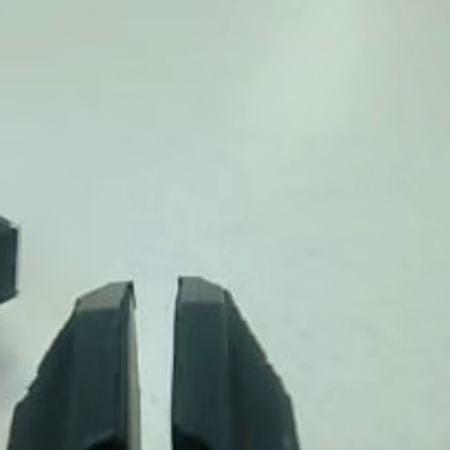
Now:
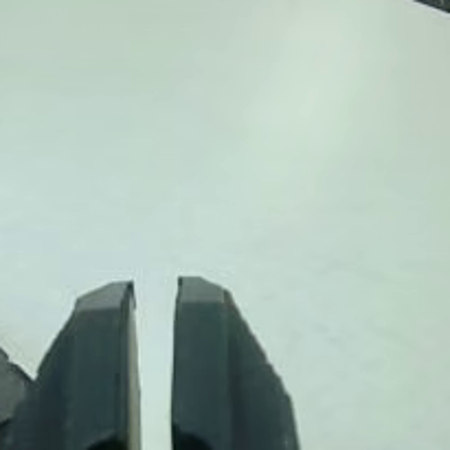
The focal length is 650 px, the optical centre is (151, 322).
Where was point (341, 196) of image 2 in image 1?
[331, 179]
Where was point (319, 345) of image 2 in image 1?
[301, 337]
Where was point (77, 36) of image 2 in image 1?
[67, 5]
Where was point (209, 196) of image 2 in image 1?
[196, 178]
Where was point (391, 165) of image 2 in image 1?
[385, 147]
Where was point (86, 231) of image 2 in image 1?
[68, 215]
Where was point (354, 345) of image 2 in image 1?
[337, 338]
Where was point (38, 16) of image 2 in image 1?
out of view
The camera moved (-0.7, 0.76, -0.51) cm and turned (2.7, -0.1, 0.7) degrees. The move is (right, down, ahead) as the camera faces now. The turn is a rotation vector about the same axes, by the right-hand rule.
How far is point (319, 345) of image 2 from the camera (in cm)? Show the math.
Match in image 1: (301, 337)
Lens distortion: small
With the camera's turn undone = (301, 337) rotated by (-2.7, 0.1, -0.7) degrees = (303, 366)
Disparity in y = 366 - 345 = 21 px
Pixels from centre = 366 - 322 = 44 px
Depth = (focal length * move down - pixels from centre * move ahead) / disparity = (650 * 0.76 - 44 * (-0.51)) / 21 = (494 - (-22.44)) / 21 = 516.44 / 21 = 24.6 cm
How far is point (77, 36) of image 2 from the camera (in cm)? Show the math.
Match in image 1: (67, 5)
Lens distortion: small
With the camera's turn undone = (67, 5) rotated by (-2.7, 0.1, -0.7) degrees = (66, 43)
Disparity in x = 66 - 77 = -11 px
Pixels from centre = 66 - 151 = -85 px
Depth = (focal length * move right - pixels from centre * move ahead) / disparity = (650 * (-0.7) - (-85) * (-0.51)) / (-11) = (-455 - 43.35) / (-11) = -498.35 / (-11) = 45.3 cm
